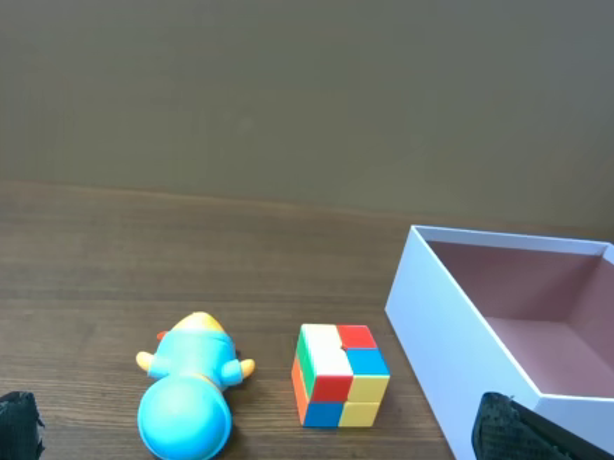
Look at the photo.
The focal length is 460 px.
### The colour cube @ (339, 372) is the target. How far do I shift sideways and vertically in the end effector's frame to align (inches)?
2.0 in right / 4.6 in down.

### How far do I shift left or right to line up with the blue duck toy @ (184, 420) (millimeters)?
40 mm left.

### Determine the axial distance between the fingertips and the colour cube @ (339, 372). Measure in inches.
Roughly 5.9 in.

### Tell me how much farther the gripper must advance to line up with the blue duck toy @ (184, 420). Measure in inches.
Roughly 4.4 in.

